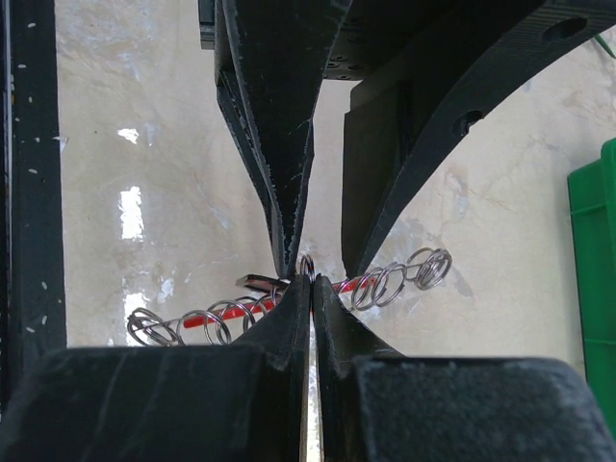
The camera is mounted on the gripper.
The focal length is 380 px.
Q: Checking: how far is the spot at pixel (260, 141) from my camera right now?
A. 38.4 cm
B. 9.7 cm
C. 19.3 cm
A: B
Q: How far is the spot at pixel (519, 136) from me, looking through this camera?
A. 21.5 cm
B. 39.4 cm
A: B
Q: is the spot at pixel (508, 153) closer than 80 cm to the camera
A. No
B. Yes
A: B
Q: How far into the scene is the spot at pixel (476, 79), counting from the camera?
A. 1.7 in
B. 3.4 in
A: B
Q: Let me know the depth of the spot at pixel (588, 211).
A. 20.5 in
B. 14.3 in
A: B
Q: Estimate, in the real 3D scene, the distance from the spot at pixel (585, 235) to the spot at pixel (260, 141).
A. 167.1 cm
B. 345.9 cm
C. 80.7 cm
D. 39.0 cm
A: D
